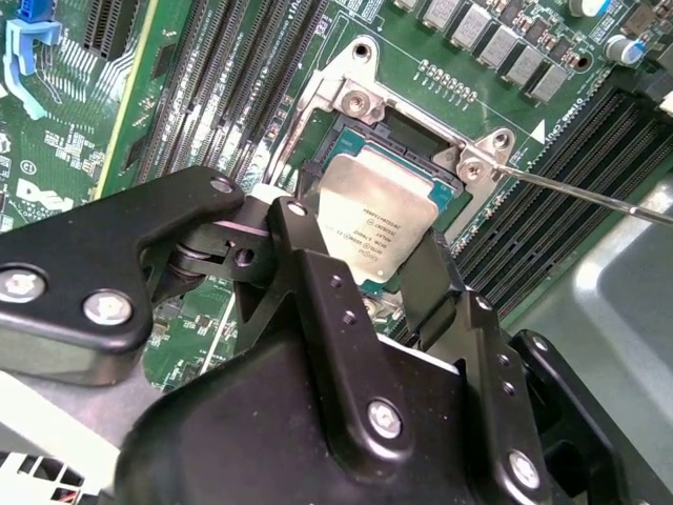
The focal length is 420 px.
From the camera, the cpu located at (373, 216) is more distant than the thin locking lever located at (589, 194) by 4 centimeters.
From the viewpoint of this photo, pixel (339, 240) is 15 centimeters away.
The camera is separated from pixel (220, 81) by 13 centimeters.
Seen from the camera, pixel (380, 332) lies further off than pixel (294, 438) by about 13 centimeters.
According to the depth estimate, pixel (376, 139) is 14 centimeters from the camera.
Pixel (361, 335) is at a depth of 8 centimeters.
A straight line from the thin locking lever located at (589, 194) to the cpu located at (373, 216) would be 7 centimeters long.
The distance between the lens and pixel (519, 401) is 9 centimeters.
